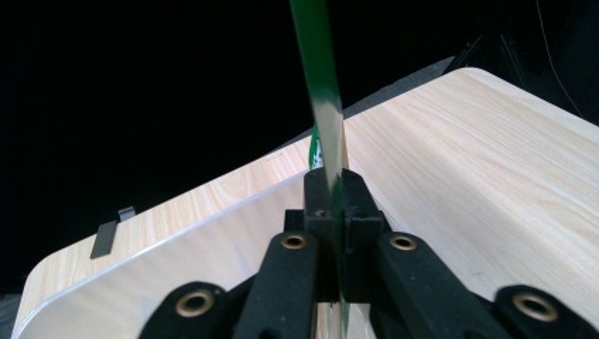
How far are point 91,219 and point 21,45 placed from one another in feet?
1.656

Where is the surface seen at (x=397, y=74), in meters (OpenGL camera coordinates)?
(0.365, 0.354, -1.135)

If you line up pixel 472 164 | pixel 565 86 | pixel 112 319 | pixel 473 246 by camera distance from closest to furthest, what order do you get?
pixel 112 319 → pixel 473 246 → pixel 472 164 → pixel 565 86

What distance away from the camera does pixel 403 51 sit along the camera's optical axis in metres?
1.079

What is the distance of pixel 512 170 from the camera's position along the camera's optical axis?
29.5 cm

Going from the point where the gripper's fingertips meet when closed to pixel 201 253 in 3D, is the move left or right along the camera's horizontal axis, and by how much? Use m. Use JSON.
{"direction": "left", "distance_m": 0.081}

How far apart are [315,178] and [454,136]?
0.973ft

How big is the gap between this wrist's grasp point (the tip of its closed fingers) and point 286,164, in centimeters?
25.2

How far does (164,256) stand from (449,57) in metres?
1.279

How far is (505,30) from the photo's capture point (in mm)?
1068

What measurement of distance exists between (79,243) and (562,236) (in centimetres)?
47.2

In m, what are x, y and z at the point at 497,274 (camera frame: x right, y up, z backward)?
(0.154, -0.081, -0.236)

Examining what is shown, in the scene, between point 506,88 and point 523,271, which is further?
point 506,88

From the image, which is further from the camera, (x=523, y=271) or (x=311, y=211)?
(x=523, y=271)

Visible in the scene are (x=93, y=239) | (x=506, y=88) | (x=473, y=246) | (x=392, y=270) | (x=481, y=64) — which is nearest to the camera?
(x=392, y=270)

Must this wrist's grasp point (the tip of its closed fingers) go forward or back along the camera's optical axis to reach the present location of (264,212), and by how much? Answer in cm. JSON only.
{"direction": "forward", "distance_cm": 11.5}

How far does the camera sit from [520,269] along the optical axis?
0.770 feet

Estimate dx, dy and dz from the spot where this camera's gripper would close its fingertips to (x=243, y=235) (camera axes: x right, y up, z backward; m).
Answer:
(-0.051, -0.043, -0.119)

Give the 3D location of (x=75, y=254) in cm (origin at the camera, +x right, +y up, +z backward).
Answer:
(-24.6, -9.4, -33.6)

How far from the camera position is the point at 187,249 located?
0.218 m

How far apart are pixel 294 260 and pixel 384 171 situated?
280 millimetres

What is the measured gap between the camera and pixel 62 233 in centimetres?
90.1

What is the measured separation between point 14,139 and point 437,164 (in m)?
0.875

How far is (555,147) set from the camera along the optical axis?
30.2 cm

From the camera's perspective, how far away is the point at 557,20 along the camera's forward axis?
958 mm

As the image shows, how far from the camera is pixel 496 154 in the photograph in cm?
31.1

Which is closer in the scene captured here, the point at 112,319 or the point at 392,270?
the point at 392,270
